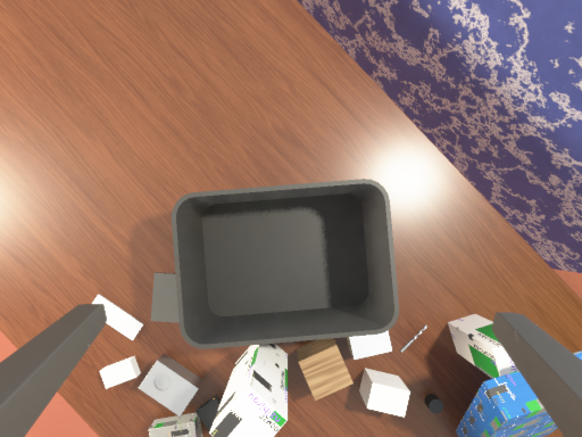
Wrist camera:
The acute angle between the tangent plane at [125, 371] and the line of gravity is 89°.
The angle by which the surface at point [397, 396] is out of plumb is 90°.
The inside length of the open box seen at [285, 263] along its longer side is 9.7 in.
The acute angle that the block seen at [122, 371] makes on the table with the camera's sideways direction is 20°.
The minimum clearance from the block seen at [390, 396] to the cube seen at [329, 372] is 1.1 in.
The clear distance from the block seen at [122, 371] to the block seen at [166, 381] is 0.5 in.
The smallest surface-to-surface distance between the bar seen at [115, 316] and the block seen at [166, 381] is 2.0 in.
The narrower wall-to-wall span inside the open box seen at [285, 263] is 6.7 in.
